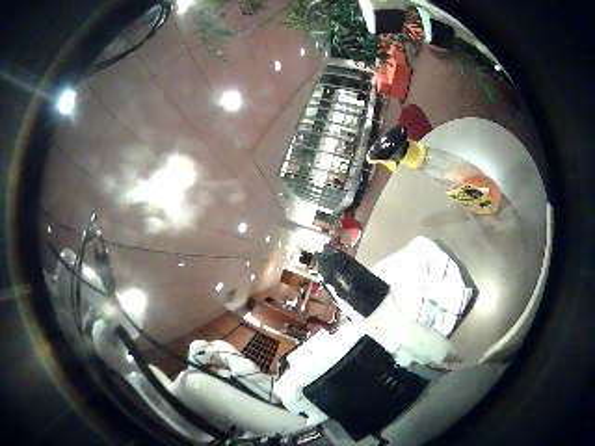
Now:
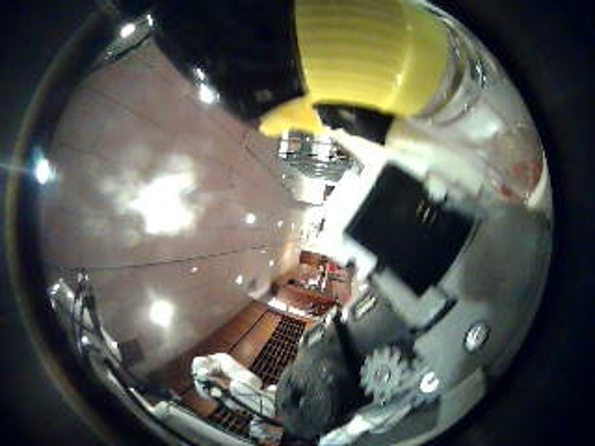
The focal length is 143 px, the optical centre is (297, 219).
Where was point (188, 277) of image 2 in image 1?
[173, 271]
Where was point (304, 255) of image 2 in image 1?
[285, 275]
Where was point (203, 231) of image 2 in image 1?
[195, 228]
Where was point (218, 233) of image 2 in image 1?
[209, 234]
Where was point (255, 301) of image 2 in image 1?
[230, 313]
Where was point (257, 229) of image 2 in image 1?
[246, 240]
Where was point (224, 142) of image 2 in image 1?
[234, 149]
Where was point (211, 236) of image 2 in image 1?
[201, 236]
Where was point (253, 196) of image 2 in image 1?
[249, 206]
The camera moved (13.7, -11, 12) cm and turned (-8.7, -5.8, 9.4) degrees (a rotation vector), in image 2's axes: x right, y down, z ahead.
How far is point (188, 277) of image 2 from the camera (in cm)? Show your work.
Same point in image 1: (173, 271)
Lens distortion: too large to triangulate
Estimated depth ≈ 198.3 cm
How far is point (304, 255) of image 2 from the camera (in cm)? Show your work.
Same point in image 1: (285, 275)
Lens distortion: small
Corrected for the turn = (285, 275) rotated by (8.7, 5.8, -9.4) degrees = (307, 251)
Parallax in y = 251 - 255 = -4 px, too small to triangulate
Estimated depth ≈ 676.5 cm
